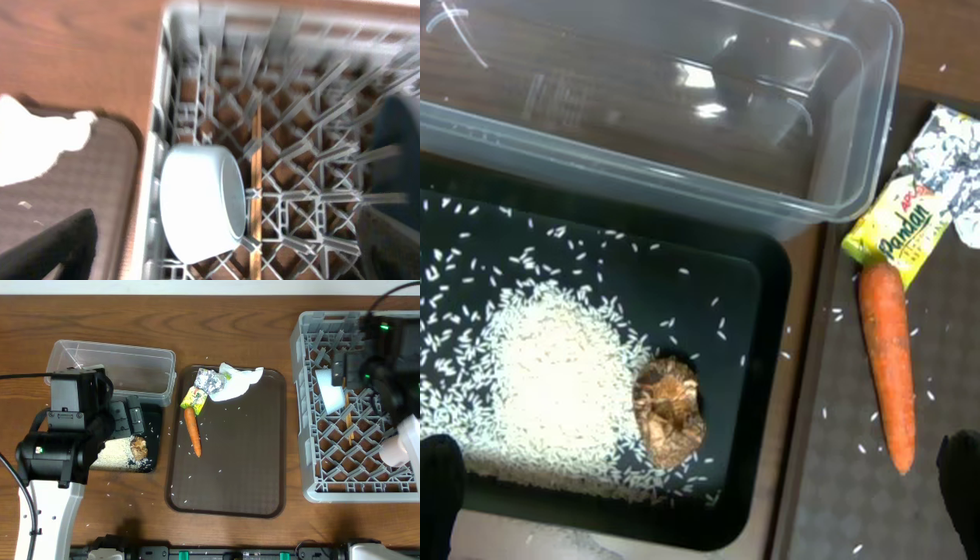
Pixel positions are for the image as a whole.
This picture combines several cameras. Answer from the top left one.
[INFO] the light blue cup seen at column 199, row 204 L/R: left
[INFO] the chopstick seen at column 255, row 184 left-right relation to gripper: right
